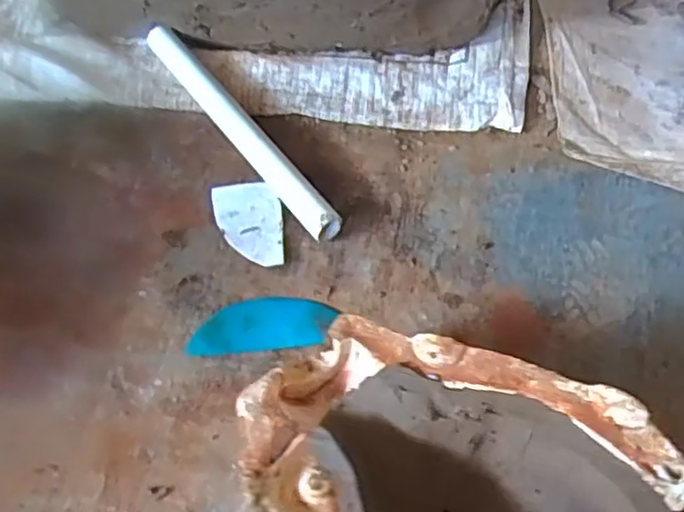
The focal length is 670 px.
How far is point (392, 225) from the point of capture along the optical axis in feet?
1.733

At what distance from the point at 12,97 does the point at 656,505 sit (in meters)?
0.590

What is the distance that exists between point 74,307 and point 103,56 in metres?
0.256

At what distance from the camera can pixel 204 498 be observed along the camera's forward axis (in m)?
0.433

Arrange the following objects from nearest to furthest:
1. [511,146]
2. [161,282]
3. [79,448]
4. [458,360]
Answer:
1. [458,360]
2. [79,448]
3. [161,282]
4. [511,146]

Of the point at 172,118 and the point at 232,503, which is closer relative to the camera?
the point at 232,503

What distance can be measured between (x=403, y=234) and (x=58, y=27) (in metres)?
0.398

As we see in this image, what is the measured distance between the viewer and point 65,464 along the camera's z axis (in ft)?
1.458

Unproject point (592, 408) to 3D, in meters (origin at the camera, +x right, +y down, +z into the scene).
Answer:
(0.138, 0.084, 0.366)

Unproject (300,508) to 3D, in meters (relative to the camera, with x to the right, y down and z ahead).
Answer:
(-0.023, 0.142, 0.375)

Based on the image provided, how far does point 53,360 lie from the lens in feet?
1.577

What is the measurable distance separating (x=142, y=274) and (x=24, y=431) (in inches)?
5.38

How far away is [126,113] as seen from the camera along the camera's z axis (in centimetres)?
59.2

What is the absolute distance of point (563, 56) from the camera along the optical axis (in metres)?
0.604

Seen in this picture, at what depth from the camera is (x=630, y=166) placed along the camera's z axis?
1.792ft

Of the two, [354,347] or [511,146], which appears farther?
[511,146]

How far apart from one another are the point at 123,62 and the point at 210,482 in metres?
0.393

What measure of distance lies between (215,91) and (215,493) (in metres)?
0.328

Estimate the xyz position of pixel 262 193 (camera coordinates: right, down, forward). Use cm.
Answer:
(-6.4, -5.1, 54.2)

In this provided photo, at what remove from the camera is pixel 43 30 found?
0.642 meters

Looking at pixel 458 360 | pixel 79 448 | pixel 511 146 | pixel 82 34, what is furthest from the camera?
pixel 82 34

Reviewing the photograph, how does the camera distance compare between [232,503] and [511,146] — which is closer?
[232,503]

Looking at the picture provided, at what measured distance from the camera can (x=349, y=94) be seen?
59.2cm
